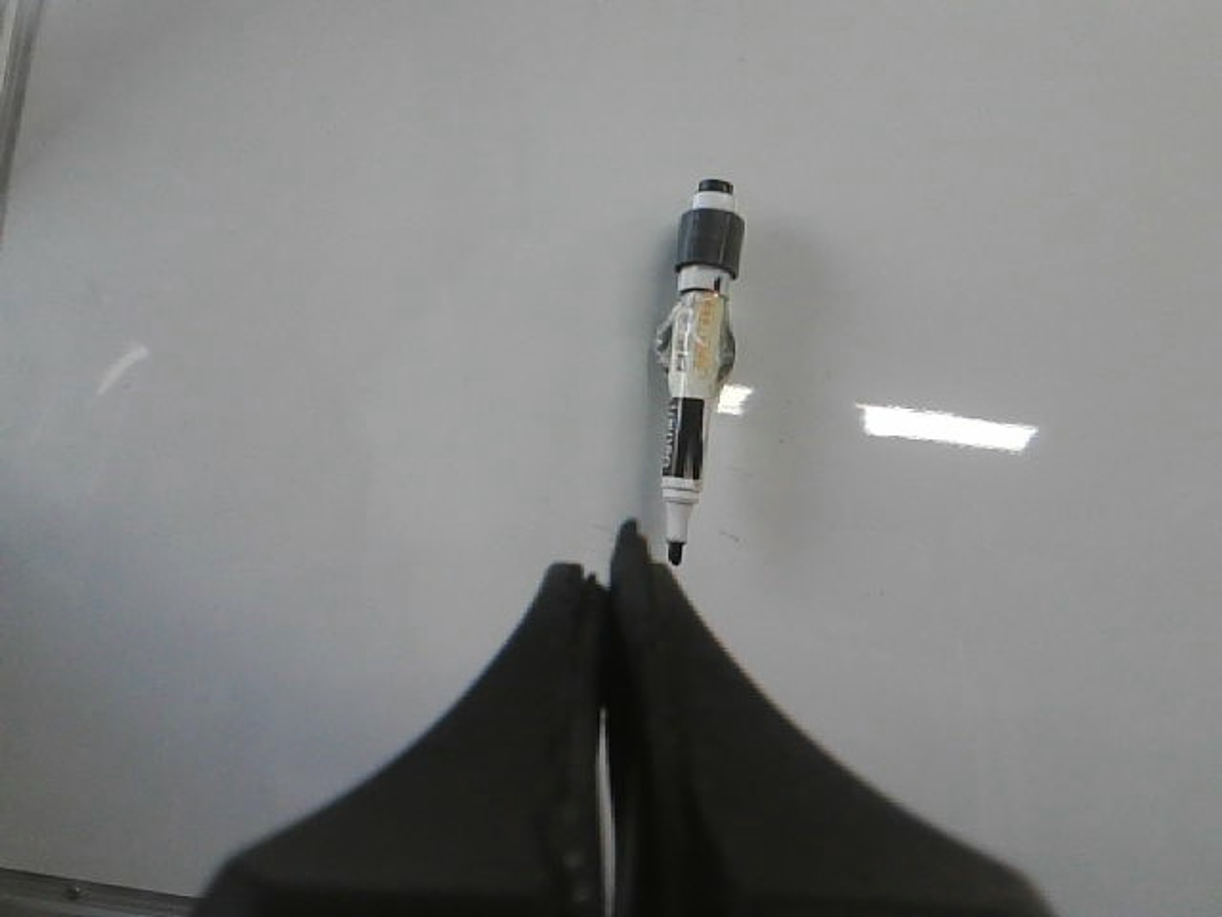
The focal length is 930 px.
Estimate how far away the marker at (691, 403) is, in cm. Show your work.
Actual size ≈ 13.8 cm
Endpoints: (680, 563), (707, 180)
Apparent size = √((707 - 680)² + (563 - 180)²) = 384 px
Distance = focal length · actual size / apparent size = 930 · 13.8 / 384 = 33.4 cm
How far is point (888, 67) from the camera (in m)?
0.366
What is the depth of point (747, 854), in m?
0.062
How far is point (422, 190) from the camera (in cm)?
36.6
